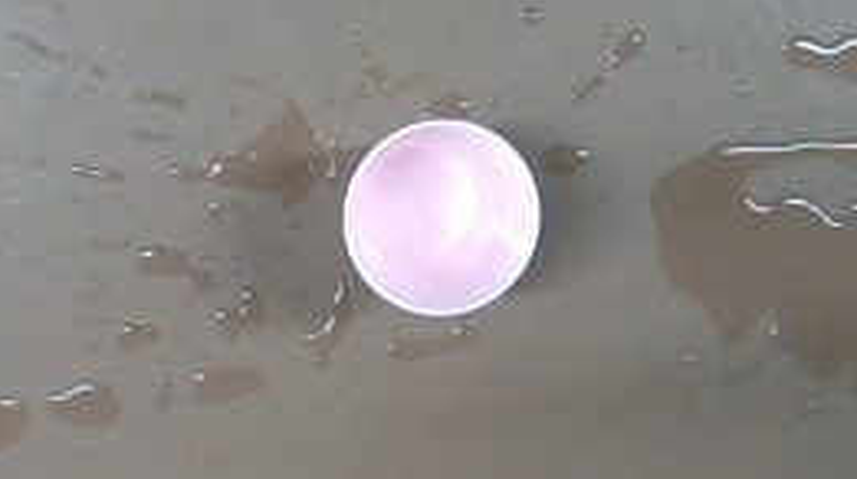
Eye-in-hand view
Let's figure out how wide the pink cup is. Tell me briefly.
About 7.7 cm.
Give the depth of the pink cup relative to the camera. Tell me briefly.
Maybe 51.8 cm.
